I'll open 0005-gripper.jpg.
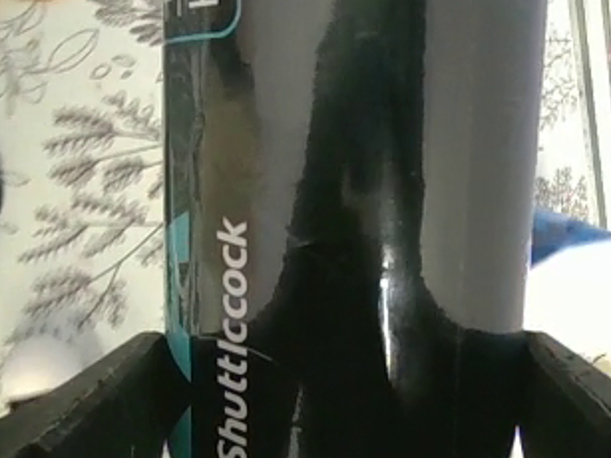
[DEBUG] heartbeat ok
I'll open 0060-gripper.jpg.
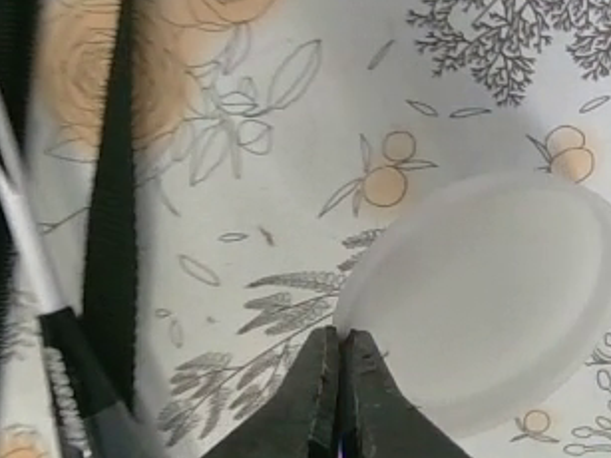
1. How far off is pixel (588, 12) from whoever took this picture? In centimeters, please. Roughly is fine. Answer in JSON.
{"estimate_cm": 19}
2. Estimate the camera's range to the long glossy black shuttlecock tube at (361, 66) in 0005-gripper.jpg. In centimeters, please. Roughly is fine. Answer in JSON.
{"estimate_cm": 11}
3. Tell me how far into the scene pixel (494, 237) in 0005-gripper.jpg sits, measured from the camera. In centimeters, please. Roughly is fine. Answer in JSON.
{"estimate_cm": 12}
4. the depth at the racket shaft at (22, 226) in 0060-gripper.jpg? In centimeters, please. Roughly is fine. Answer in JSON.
{"estimate_cm": 20}
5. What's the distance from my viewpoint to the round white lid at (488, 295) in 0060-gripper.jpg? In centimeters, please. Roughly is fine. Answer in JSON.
{"estimate_cm": 20}
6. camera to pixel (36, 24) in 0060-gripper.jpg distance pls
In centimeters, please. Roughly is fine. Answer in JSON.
{"estimate_cm": 21}
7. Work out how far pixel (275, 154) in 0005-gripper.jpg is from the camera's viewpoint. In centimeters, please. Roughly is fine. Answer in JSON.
{"estimate_cm": 12}
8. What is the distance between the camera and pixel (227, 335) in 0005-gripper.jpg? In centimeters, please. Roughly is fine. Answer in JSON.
{"estimate_cm": 12}
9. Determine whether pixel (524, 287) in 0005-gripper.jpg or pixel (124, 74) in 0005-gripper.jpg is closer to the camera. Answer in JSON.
{"estimate": "pixel (524, 287) in 0005-gripper.jpg"}
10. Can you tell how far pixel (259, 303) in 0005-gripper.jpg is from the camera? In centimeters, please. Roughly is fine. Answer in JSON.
{"estimate_cm": 12}
